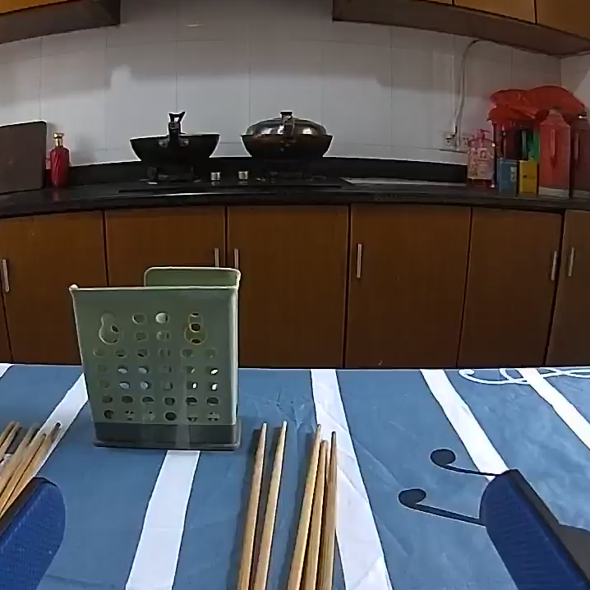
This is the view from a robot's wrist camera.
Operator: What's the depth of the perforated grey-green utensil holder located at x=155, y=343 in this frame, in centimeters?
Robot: Maybe 39.5 cm.
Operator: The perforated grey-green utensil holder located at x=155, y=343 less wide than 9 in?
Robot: Yes
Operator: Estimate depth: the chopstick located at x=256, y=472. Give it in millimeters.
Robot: It's 390 mm away.
